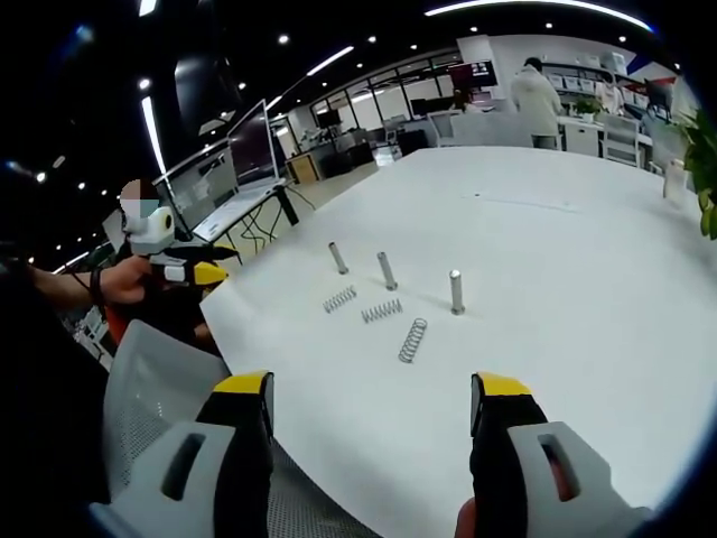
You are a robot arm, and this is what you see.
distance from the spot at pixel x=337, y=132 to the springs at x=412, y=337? about 570.1 cm
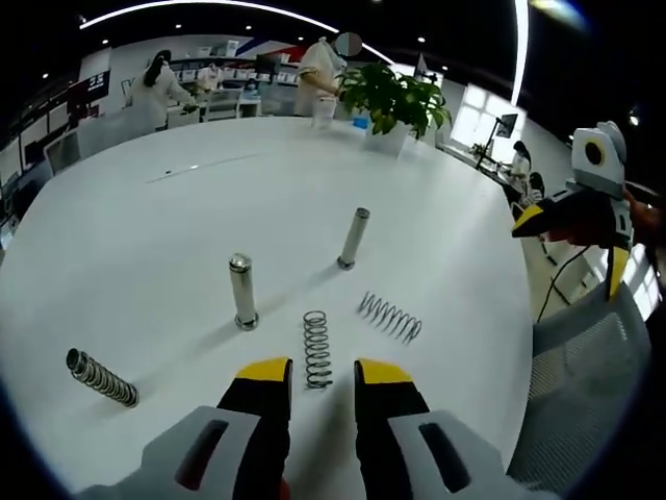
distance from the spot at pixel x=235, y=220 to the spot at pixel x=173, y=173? about 21.5 cm
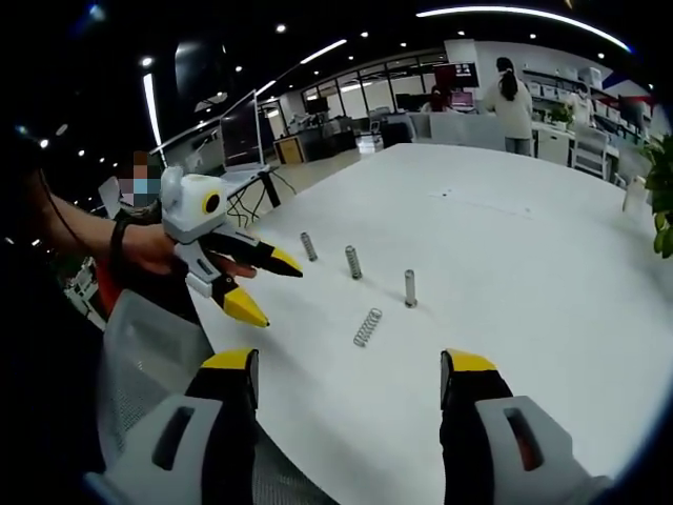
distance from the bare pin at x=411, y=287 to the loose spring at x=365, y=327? about 7.8 cm
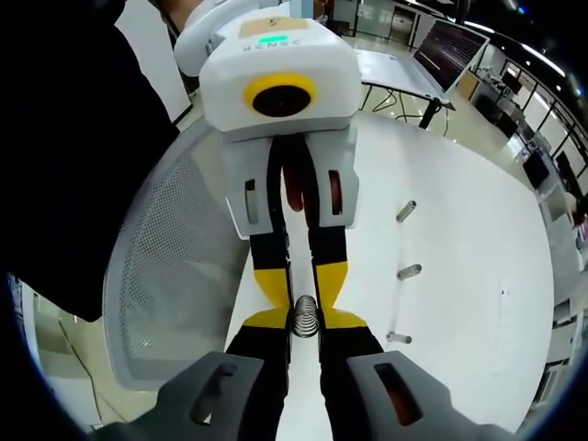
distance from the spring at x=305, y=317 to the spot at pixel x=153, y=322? about 25.0 cm
